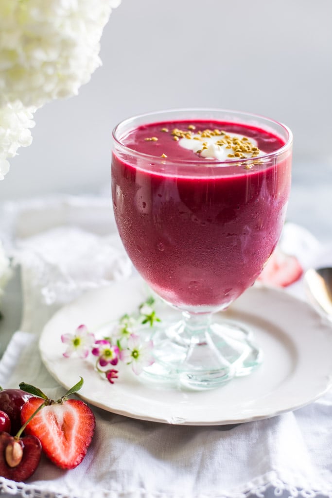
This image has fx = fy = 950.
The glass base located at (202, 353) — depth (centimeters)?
~48.2 cm.
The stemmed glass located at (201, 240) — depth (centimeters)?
~43.4 cm.
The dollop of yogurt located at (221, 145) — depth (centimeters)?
~44.5 cm.
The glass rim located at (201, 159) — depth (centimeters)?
~42.8 cm.
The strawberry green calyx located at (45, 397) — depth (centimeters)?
~41.7 cm.
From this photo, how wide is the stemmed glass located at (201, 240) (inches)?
~2.9 in.
